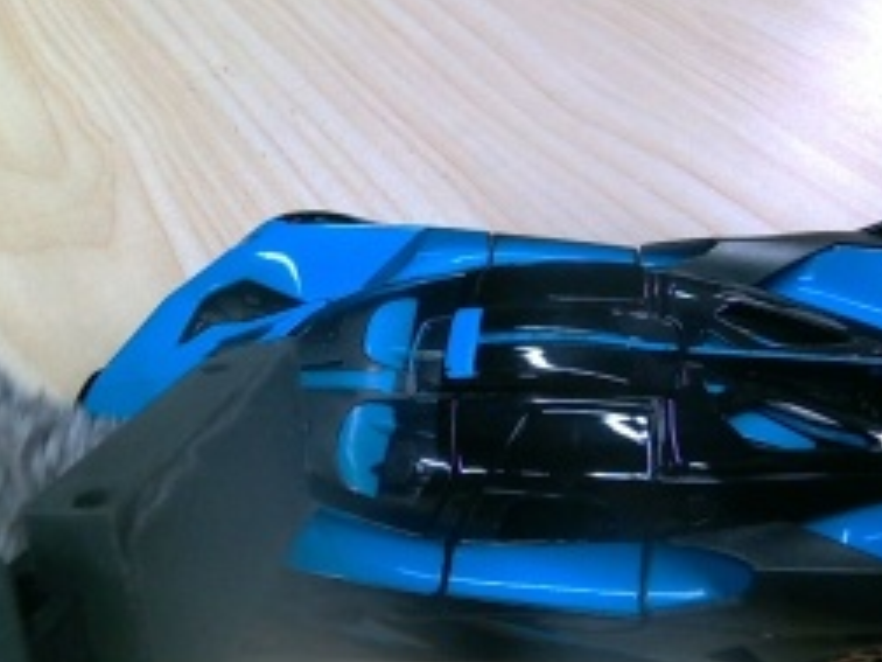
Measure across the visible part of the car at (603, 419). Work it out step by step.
Actual size: about 6.0 cm
Endpoints: (600, 244), (609, 653)
Size in the image = sqrt((609 - 600)^2 + (653 - 244)^2) = 409 px
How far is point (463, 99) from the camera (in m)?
0.195
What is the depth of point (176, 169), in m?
0.176
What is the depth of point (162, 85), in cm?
19.8
